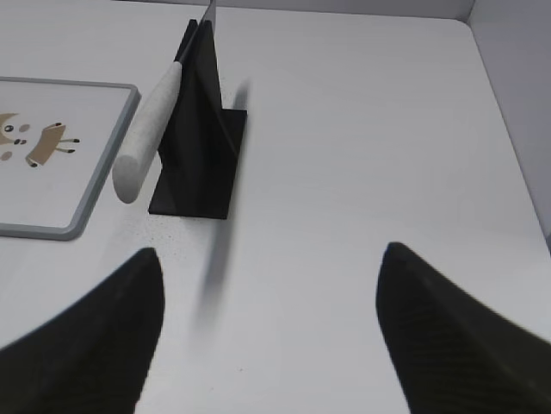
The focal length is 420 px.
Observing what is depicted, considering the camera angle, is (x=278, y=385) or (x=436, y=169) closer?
(x=278, y=385)

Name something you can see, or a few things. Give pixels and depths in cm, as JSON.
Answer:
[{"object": "knife", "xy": [151, 129], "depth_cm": 28.6}, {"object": "black holder", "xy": [202, 138], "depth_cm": 40.7}]

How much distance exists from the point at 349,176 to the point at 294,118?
0.106 meters

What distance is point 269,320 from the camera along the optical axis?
1.170 feet

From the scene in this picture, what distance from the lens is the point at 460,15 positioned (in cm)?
64.9

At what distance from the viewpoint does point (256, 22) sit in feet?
2.072

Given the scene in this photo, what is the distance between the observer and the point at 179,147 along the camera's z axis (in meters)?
0.345

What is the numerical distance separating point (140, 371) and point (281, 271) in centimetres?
28.7

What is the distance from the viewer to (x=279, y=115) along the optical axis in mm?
511

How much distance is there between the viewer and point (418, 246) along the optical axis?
403mm

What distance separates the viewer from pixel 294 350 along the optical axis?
0.342 m

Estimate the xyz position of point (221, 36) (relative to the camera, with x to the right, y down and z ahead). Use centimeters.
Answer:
(-8.0, -22.1, 60.9)

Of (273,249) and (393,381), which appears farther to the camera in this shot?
(273,249)

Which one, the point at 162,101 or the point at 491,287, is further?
the point at 491,287

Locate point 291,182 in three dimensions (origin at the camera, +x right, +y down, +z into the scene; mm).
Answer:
(15, -9, 447)

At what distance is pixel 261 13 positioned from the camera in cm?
64.8

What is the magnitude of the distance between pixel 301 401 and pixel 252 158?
249mm

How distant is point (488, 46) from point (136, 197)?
0.515 meters
